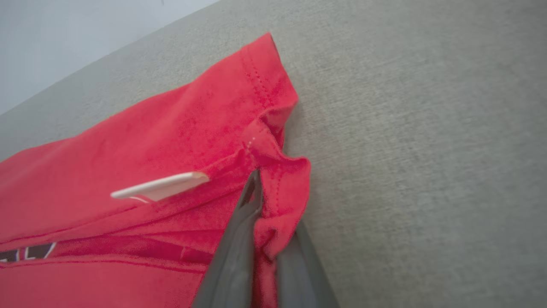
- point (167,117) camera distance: 5.2 inches
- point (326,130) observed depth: 4.1 inches
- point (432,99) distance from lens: 3.8 inches
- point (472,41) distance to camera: 4.1 inches
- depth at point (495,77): 3.6 inches
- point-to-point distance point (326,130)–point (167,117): 3.9 inches
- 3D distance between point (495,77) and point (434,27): 1.9 inches
